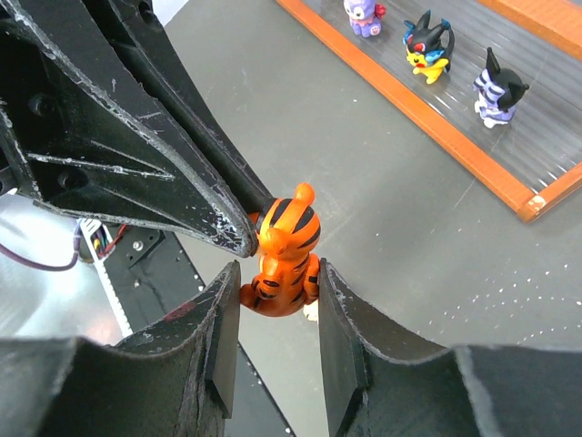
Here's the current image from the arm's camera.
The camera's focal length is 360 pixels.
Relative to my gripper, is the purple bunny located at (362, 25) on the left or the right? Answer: right
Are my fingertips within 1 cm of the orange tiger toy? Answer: No.
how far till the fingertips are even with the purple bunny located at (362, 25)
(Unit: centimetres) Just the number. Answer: 36.3
